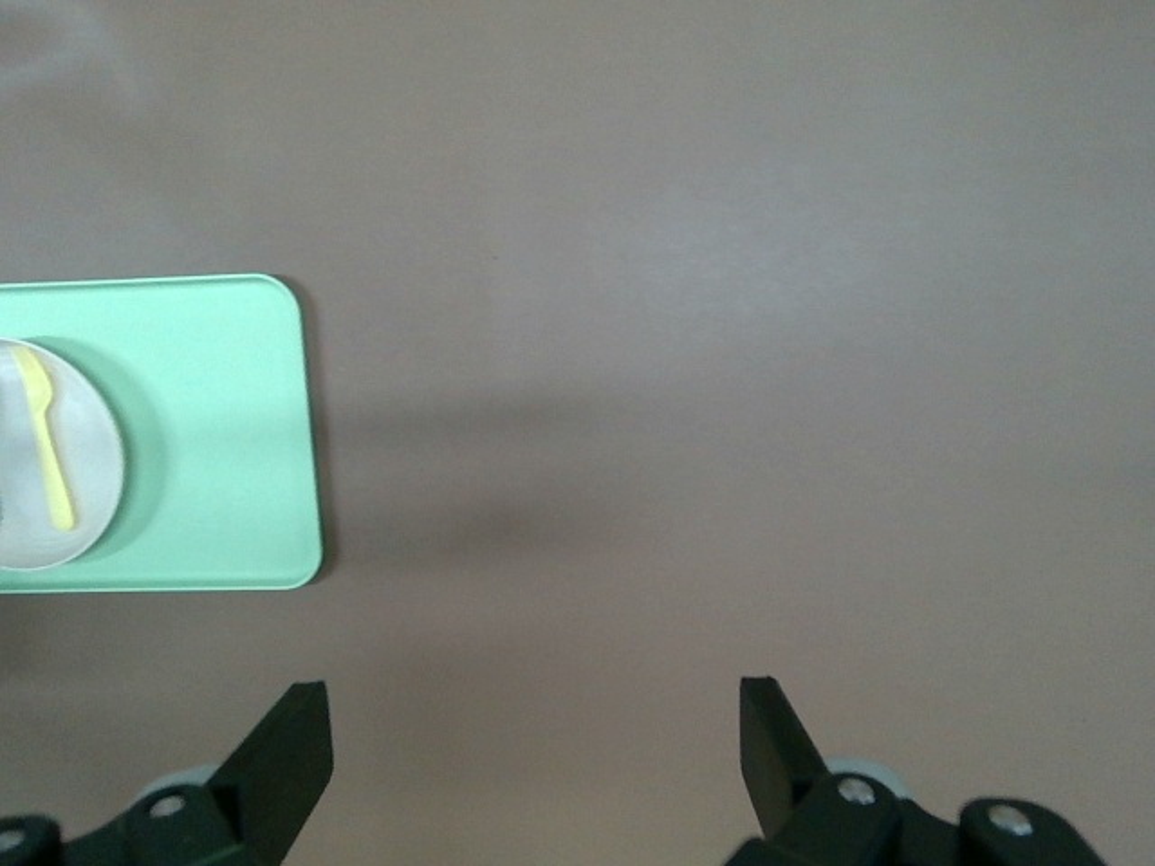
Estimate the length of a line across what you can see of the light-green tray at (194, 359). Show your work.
True span ≈ 26.6 cm
Edge pixels: (156, 280), (161, 588)
Span in pixels = sqrt((161 - 156)^2 + (588 - 280)^2) = 308 px
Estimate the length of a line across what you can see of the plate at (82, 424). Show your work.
True span ≈ 17.7 cm
Edge pixels: (62, 359), (62, 563)
Span in pixels = 563 - 359 = 204 px
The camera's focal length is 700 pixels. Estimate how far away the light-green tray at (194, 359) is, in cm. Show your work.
Depth = focal length * true span / span in pixels = 700 * 26.6 / 308 = 60.5 cm
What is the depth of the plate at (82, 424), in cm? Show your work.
Depth = focal length * true span / span in pixels = 700 * 17.7 / 204 = 60.7 cm
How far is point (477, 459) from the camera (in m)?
0.58
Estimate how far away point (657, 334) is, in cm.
55.6
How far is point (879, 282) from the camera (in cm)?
54.0
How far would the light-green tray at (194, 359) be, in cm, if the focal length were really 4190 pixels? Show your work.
Depth = focal length * true span / span in pixels = 4190 * 26.6 / 308 = 361.9 cm
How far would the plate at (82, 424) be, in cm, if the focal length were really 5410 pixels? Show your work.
Depth = focal length * true span / span in pixels = 5410 * 17.7 / 204 = 469.4 cm
